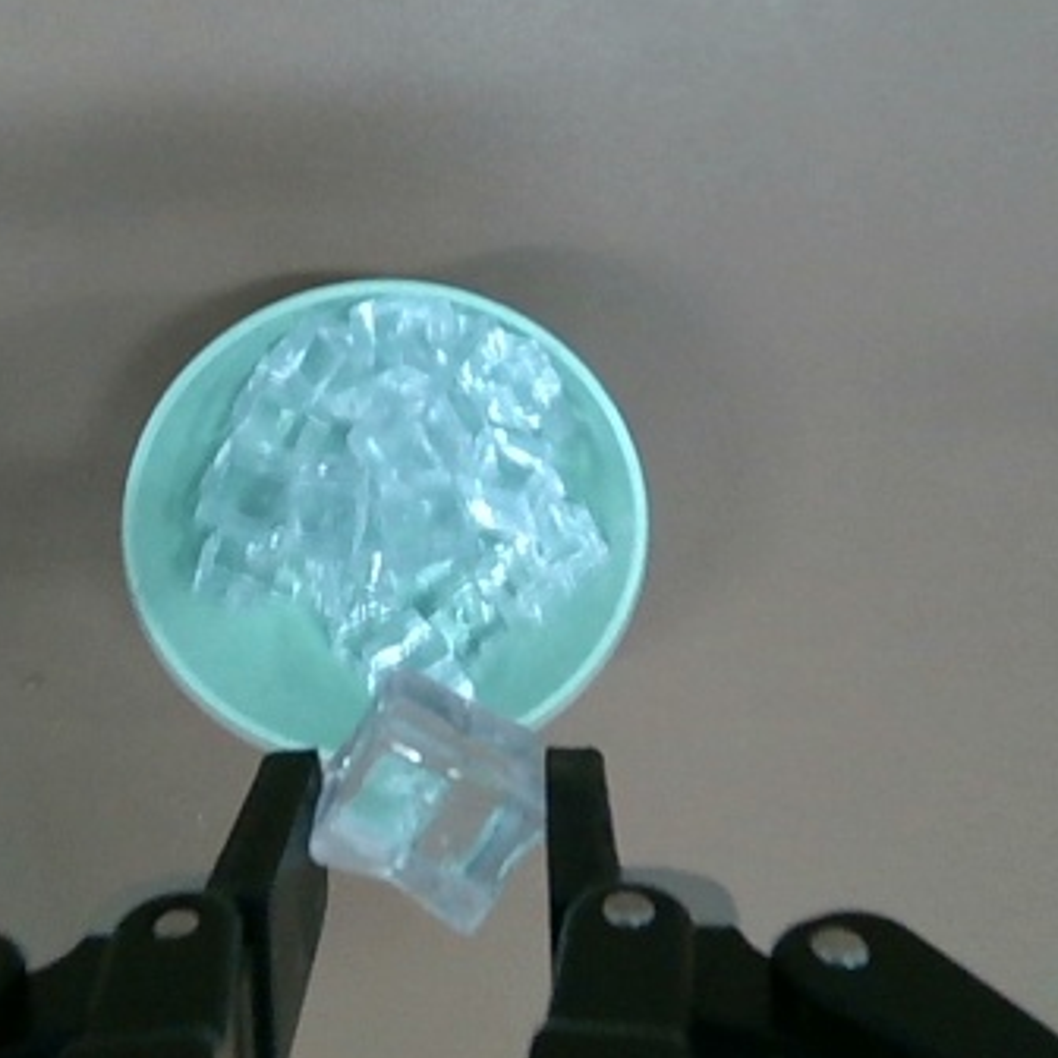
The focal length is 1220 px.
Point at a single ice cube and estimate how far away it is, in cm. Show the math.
Position in the image: (426, 801)
Edge pixels: (342, 754), (526, 852)
Span in pixels = √((526 − 342)² + (852 − 754)²) = 208 px
Real span ≈ 3.0 cm
Depth = focal length × real span / span in pixels = 1220 × 3.0 / 208 = 17.6 cm
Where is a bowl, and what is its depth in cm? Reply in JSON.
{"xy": [174, 602], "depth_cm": 32.4}
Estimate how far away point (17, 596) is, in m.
0.364
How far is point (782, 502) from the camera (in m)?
0.378
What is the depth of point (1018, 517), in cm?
38.6
